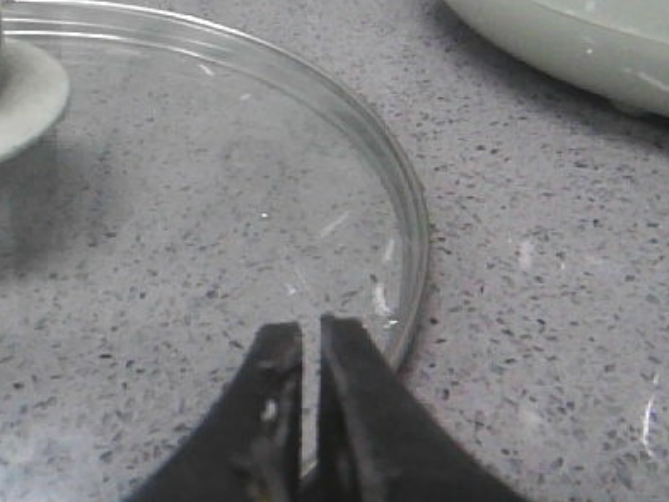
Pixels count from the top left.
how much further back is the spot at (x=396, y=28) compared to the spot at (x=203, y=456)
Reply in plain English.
10.0 inches behind.
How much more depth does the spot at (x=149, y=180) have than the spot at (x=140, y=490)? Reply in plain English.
6.5 inches behind.
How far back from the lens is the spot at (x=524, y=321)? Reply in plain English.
8.0 inches, roughly.
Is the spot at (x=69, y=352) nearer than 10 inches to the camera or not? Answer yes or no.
yes
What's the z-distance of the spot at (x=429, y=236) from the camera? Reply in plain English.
8.8 inches, roughly.
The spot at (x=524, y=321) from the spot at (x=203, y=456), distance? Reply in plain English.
5.4 inches
